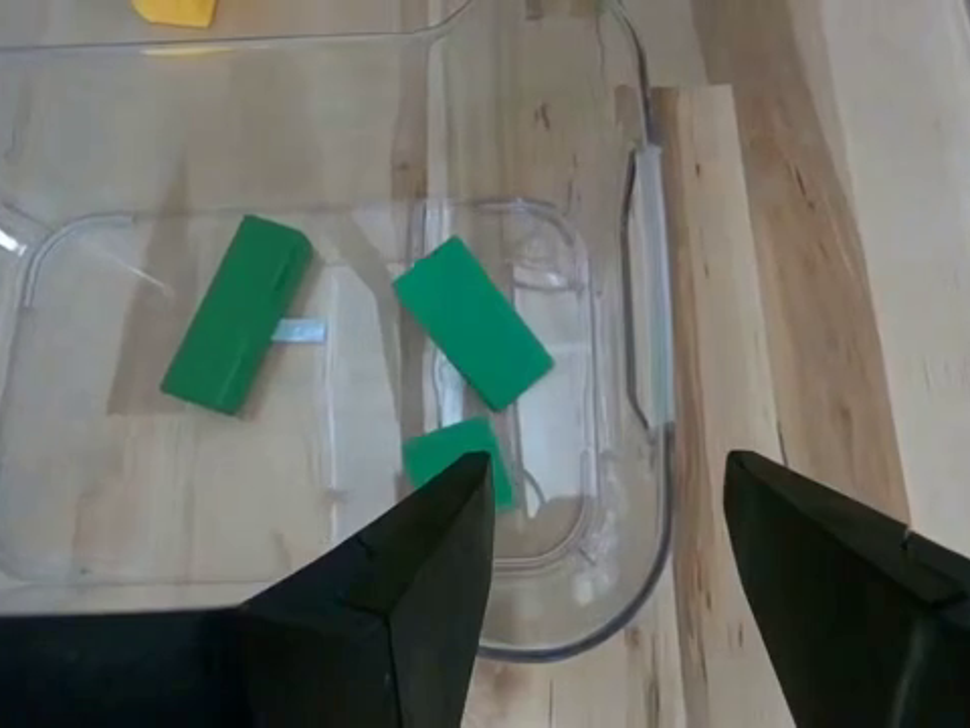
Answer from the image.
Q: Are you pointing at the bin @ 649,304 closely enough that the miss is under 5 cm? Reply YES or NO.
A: YES
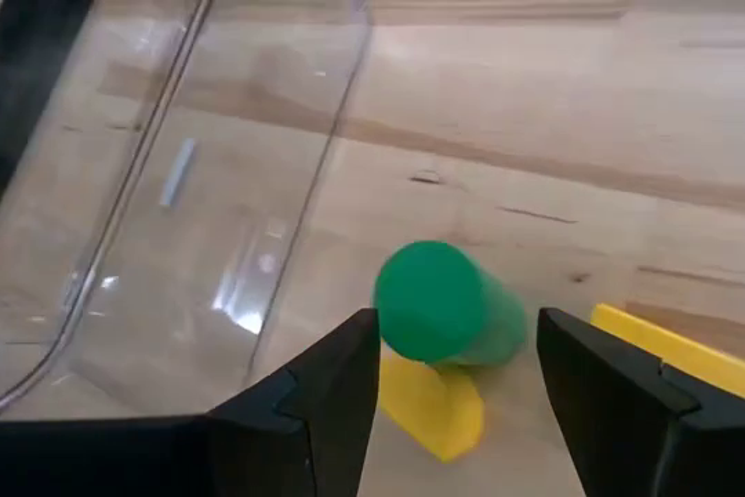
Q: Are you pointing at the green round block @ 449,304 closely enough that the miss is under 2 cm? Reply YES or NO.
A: YES
